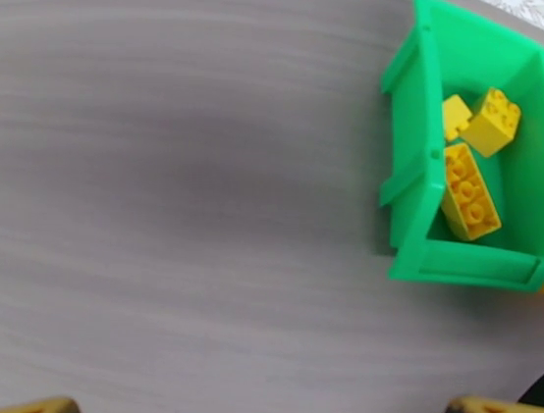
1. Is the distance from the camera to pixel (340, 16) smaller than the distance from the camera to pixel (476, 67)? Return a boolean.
False
